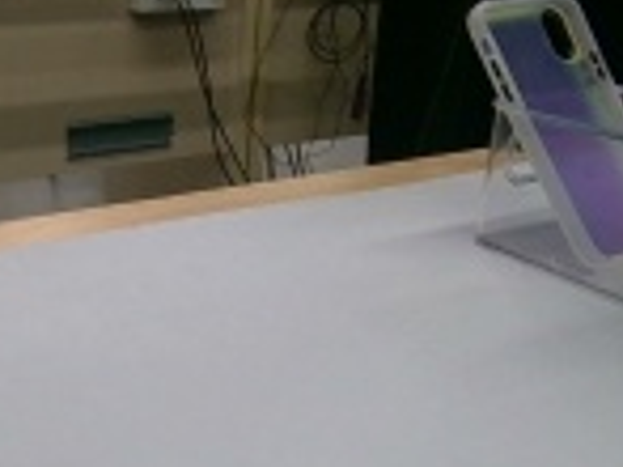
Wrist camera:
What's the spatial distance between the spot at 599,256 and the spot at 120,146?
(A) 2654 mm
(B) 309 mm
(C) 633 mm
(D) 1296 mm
(D)

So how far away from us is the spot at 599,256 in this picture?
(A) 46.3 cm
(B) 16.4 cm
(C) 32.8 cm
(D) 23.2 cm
(A)

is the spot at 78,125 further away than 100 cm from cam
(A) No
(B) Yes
(B)

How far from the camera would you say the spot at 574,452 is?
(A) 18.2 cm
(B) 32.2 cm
(B)

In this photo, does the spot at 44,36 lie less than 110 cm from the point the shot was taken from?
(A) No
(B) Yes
(A)

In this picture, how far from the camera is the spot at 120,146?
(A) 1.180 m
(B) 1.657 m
(B)

